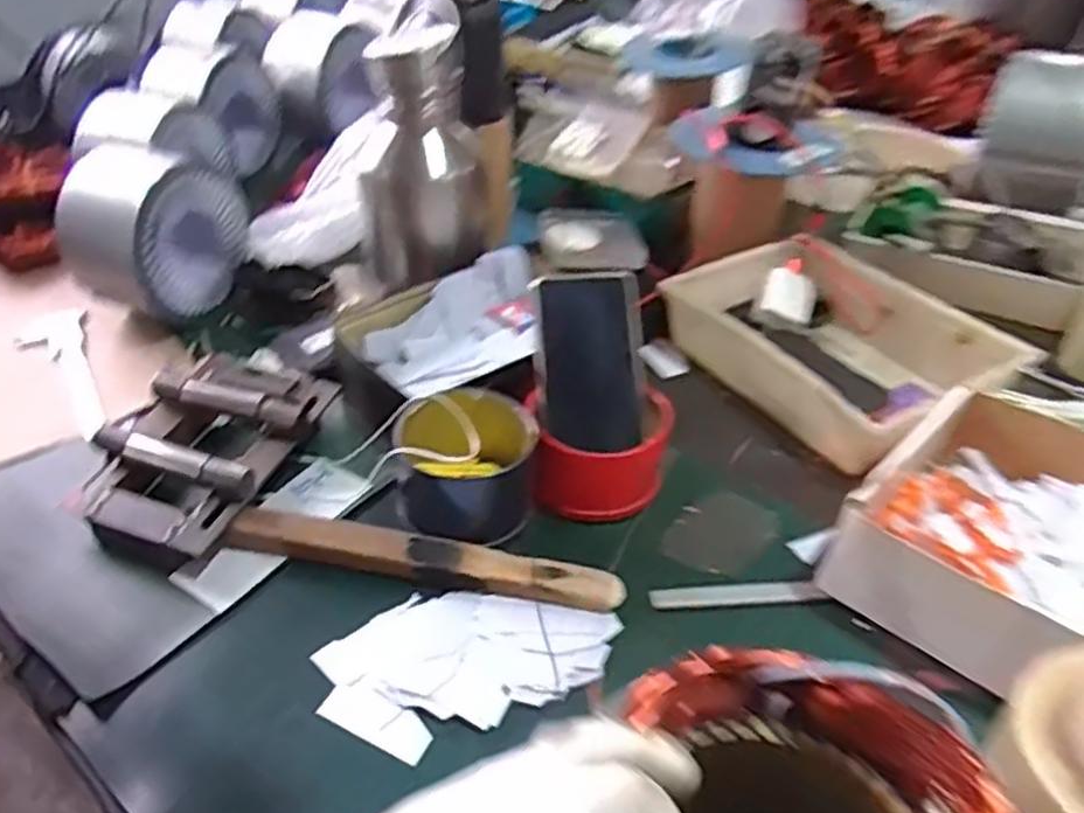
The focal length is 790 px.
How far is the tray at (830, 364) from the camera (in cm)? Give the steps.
Edges: (658, 286), (1038, 356)
True size ≈ 33.2 cm
Apparent size = √((1038 − 658)² + (356 − 286)²) = 386 px
Distance from the camera = focal length × true size ÷ apparent size = 790 × 33.2 ÷ 386 = 67.9 cm
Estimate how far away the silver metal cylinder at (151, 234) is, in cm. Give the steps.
Edges: (58, 194), (239, 268)
True size ≈ 19.2 cm
Apparent size = √((239 − 58)² + (268 − 194)²) = 196 px
Distance from the camera = focal length × true size ÷ apparent size = 790 × 19.2 ÷ 196 = 77.4 cm
